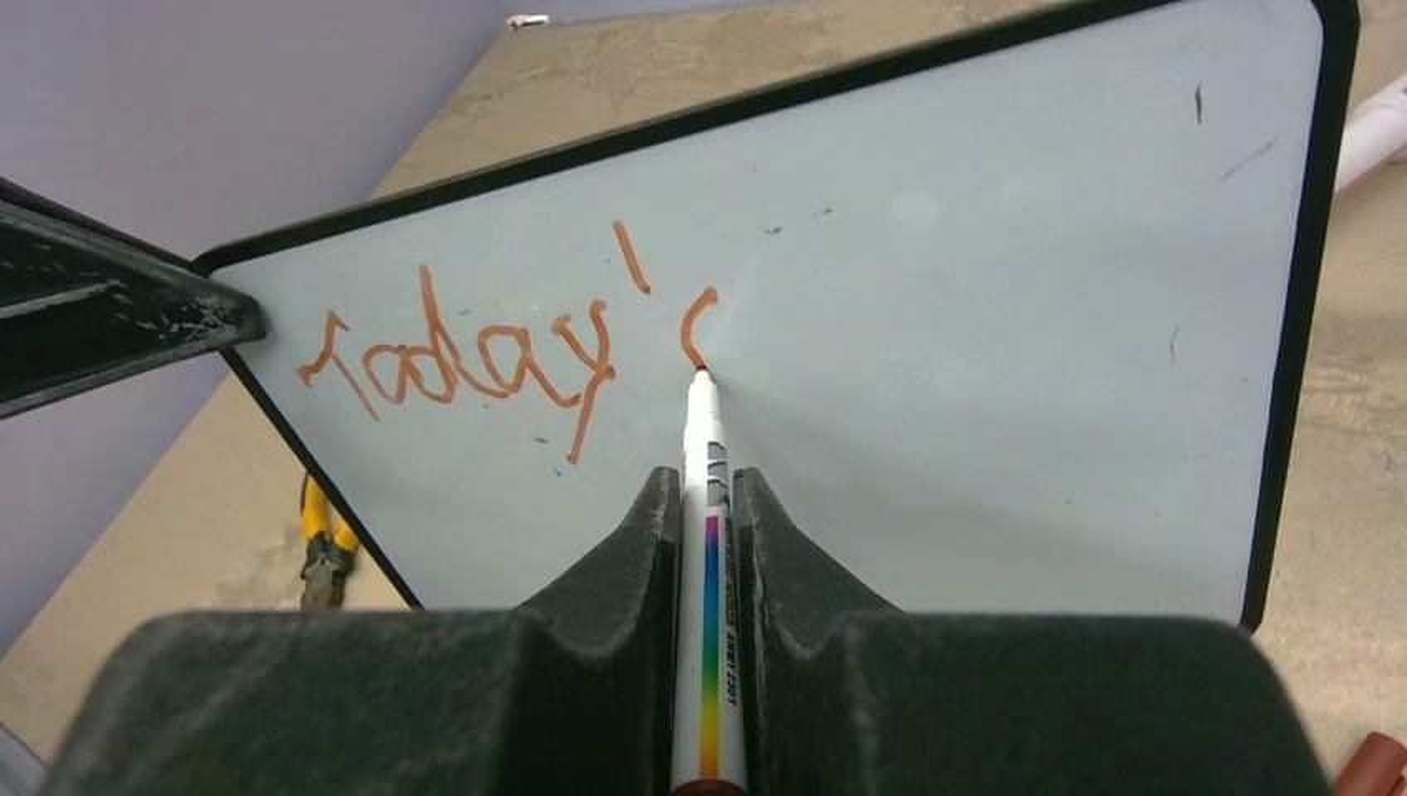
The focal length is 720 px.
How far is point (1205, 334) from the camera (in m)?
0.171
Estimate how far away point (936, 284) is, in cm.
17.6
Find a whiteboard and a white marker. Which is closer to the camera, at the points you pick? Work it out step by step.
Whiteboard: at (984, 219), depth ≈ 16.4 cm
White marker: at (710, 753), depth ≈ 8.5 cm
Comparison: 8.5 < 16.4
Answer: white marker
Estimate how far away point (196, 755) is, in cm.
3.0
